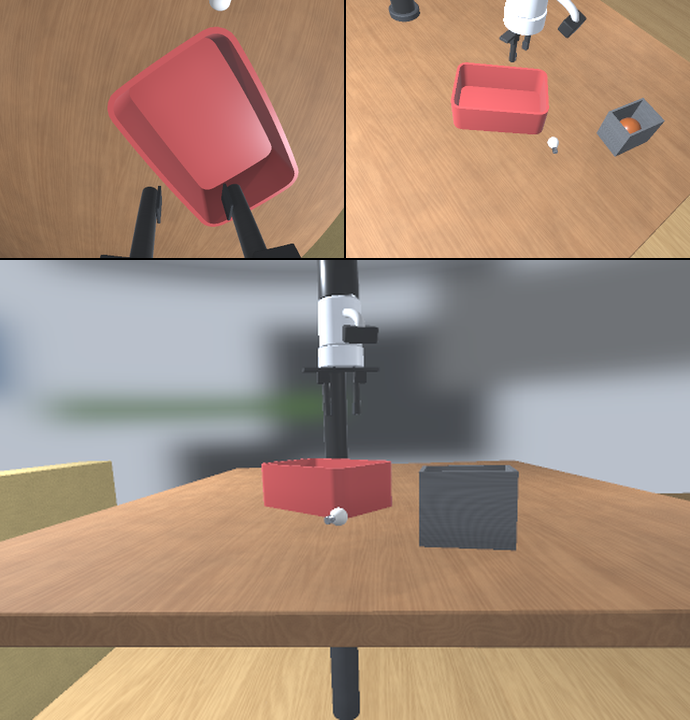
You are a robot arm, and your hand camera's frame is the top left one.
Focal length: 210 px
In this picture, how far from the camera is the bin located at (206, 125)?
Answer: about 28.0 cm
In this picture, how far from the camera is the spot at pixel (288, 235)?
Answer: about 38.9 cm
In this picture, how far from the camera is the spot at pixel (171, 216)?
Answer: about 35.2 cm
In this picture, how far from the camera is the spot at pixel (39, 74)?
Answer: about 25.5 cm
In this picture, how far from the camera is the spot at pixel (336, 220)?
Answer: about 84.4 cm
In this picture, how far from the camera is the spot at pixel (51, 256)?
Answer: about 44.3 cm
